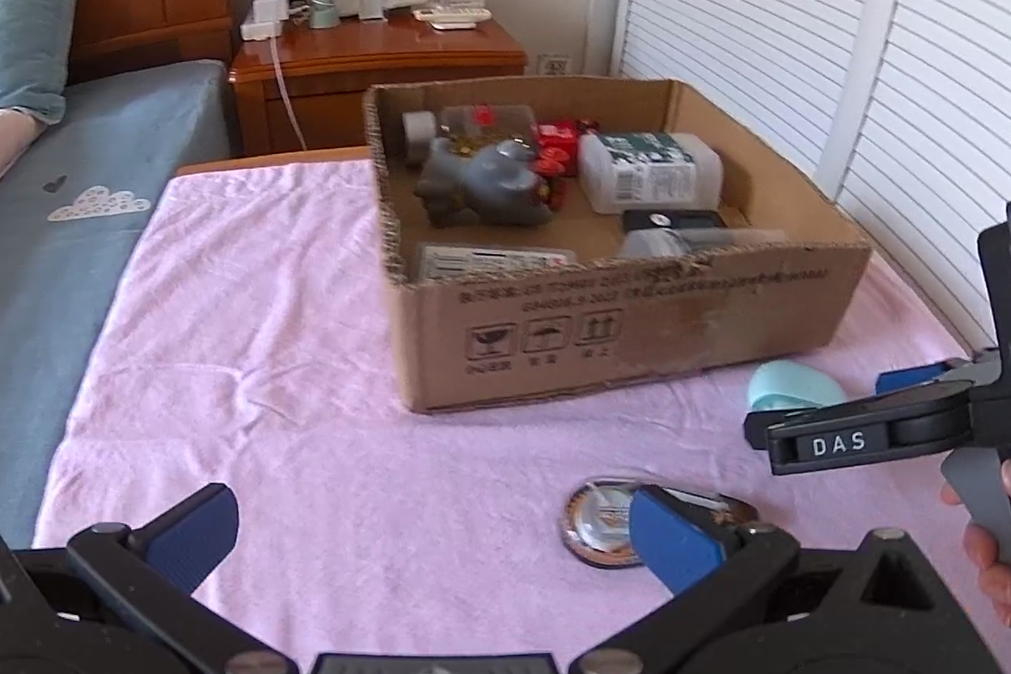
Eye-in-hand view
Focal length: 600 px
the grey toy animal seen at column 483, row 188 width, estimated:
0.043 m.
farther from camera (the grey toy animal seen at column 483, row 188 vs the cardboard box seen at column 595, row 324):
The grey toy animal.
estimated depth of the pink bedspread seen at column 240, row 363:
0.296 m.
